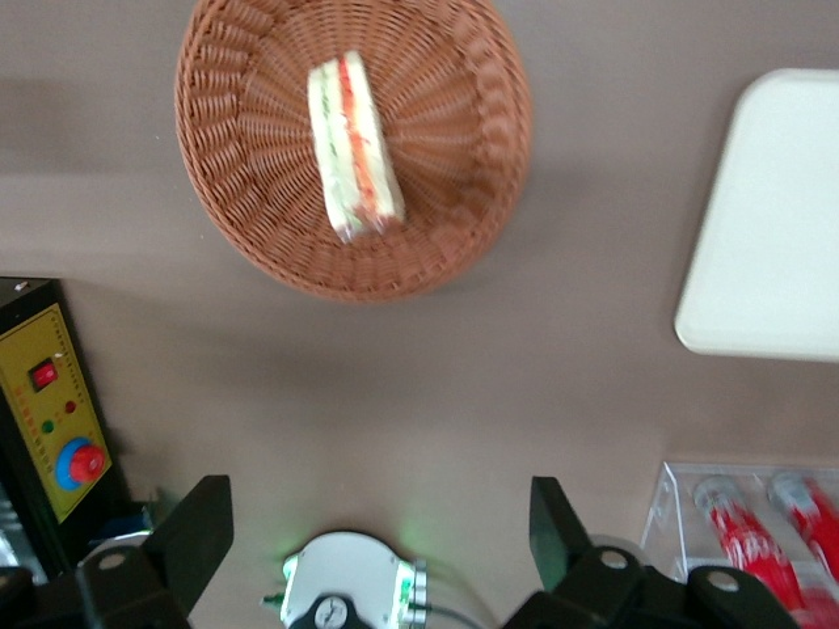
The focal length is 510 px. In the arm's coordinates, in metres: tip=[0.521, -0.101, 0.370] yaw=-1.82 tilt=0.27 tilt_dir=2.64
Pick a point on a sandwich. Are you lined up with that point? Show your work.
Sandwich: pixel (351, 146)
Where the gripper would land: (434, 221)
Error right in the picture: about -0.059 m
Error up in the picture: about 0.077 m
Picture right, in the arm's axes = (cos(yaw), sin(yaw)) = (cos(-1.82), sin(-1.82)) = (-0.247, -0.969)
Picture up, in the arm's axes = (-sin(yaw), cos(yaw)) = (0.969, -0.247)
Move = error right * picture right + error up * picture up = -0.059 * (-0.247, -0.969) + 0.077 * (0.969, -0.247) = (0.089, 0.038) m
Goal = tip + move = (0.521, -0.101) + (0.089, 0.038) = (0.610, -0.063) m
Distance to move = sqrt(0.089^2 + 0.038^2) = 0.097 m
Lined up (within 0.02 m)? 0.097 >= 0.02, so no
